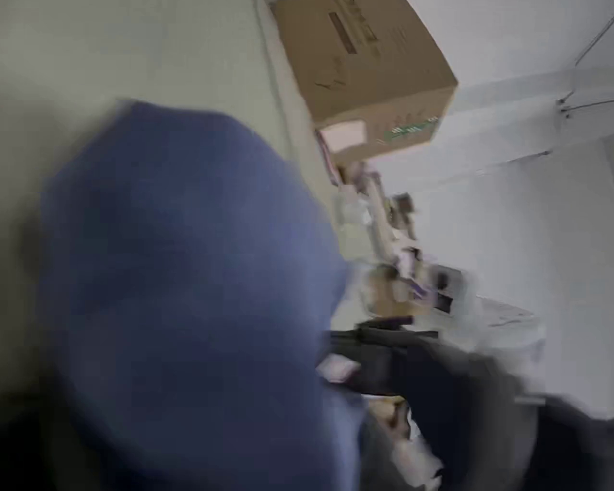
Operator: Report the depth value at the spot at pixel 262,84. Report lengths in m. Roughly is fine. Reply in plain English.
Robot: Looking through the camera, the spot at pixel 262,84 is about 0.3 m away.
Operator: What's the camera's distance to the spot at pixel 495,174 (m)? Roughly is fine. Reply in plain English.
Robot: Seen from the camera, the spot at pixel 495,174 lies at a depth of 3.0 m.
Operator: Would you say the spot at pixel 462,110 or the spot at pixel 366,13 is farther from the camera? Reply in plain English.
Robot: Out of the spot at pixel 462,110 and the spot at pixel 366,13, the one further from the camera is the spot at pixel 462,110.
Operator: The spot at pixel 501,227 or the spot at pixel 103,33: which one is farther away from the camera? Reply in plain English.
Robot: Of the spot at pixel 501,227 and the spot at pixel 103,33, the more distant from the viewpoint is the spot at pixel 501,227.
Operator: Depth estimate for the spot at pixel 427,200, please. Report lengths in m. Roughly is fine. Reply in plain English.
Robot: The depth of the spot at pixel 427,200 is 3.2 m.
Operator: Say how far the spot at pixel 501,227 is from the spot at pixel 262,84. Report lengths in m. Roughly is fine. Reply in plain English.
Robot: The real-world distance between the spot at pixel 501,227 and the spot at pixel 262,84 is approximately 3.7 m.
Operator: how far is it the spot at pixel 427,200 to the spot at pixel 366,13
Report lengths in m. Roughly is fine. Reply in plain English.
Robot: The segment joining the spot at pixel 427,200 and the spot at pixel 366,13 has a length of 2.8 m.
